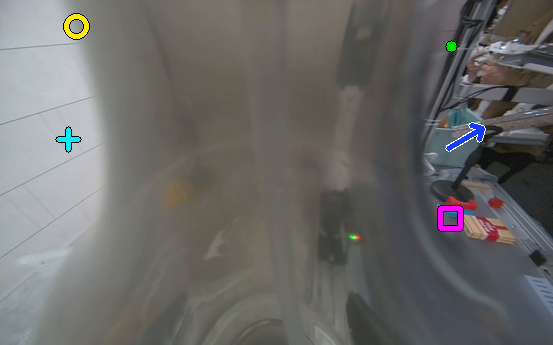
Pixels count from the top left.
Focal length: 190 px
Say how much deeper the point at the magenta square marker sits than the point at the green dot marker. roughly 9.3 cm
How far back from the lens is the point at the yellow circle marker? roughly 53.7 cm
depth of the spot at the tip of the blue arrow roughly 51.9 cm
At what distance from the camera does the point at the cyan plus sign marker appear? roughly 56.1 cm
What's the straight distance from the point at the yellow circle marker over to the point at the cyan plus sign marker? roughly 29.4 cm
